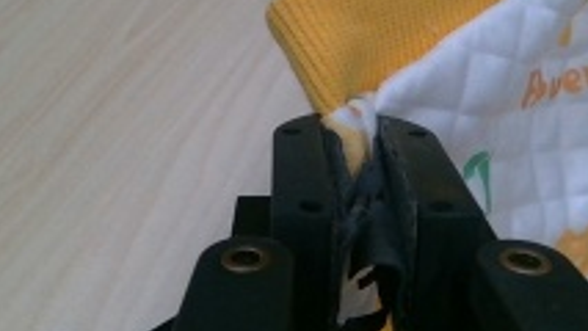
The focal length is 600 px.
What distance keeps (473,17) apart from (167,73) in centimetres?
19.3

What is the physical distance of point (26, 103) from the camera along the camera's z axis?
0.275 meters

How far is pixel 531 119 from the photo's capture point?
0.392 ft

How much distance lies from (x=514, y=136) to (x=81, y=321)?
177mm

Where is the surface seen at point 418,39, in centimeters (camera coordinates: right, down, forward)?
(2.1, -2.1, 10.1)

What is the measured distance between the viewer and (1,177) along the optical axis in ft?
0.853

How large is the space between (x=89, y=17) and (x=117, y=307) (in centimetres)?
14.5

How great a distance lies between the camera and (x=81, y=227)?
0.801ft

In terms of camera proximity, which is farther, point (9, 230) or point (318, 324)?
point (9, 230)

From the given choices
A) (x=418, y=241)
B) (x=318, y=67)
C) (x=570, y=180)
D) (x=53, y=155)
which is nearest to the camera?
(x=418, y=241)

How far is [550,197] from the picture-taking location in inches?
5.05

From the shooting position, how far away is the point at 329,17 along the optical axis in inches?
3.77

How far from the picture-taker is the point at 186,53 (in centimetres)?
27.4

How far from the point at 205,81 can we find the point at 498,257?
211mm

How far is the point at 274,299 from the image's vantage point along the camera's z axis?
0.212 ft

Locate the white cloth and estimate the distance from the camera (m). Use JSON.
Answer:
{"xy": [484, 103], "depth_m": 0.103}

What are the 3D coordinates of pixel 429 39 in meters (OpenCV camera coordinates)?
(0.023, -0.021, 0.101)

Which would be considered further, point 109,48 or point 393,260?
point 109,48
